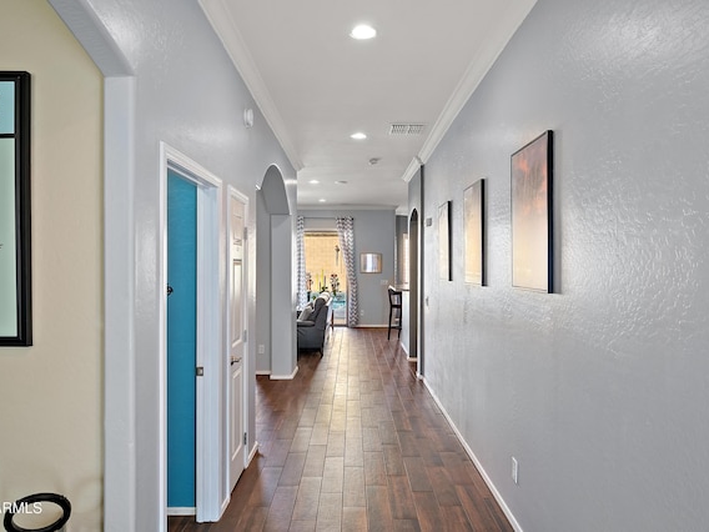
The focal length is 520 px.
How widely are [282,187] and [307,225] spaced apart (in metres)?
6.57

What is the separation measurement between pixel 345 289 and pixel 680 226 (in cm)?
1129

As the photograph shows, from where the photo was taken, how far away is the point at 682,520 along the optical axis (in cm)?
133

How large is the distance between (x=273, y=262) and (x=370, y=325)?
241 inches

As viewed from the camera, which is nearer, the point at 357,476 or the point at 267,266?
the point at 357,476

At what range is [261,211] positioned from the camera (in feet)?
20.9

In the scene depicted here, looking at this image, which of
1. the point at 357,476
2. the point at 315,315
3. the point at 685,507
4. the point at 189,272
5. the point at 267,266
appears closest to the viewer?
the point at 685,507

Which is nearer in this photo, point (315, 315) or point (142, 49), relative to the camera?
point (142, 49)

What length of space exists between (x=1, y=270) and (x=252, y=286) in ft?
7.73

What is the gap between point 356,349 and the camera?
9.03 m

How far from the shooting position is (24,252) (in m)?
1.65

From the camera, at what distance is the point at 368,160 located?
665 centimetres

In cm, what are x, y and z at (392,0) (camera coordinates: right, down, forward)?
(19, -133, 261)

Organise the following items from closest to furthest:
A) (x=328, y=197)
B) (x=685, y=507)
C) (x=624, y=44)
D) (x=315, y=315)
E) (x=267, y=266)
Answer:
1. (x=685, y=507)
2. (x=624, y=44)
3. (x=267, y=266)
4. (x=315, y=315)
5. (x=328, y=197)

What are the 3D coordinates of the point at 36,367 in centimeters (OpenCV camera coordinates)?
(-103, 33, 168)

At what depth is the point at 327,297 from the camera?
9.52 m

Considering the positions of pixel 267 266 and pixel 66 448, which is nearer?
pixel 66 448

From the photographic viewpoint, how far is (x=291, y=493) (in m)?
3.23

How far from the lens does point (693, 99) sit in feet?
4.20

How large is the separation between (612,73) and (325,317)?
707 centimetres

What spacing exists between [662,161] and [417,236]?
238 inches

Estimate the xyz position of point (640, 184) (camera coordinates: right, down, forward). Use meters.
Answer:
(0.85, -0.24, 1.54)

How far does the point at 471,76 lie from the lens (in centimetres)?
358
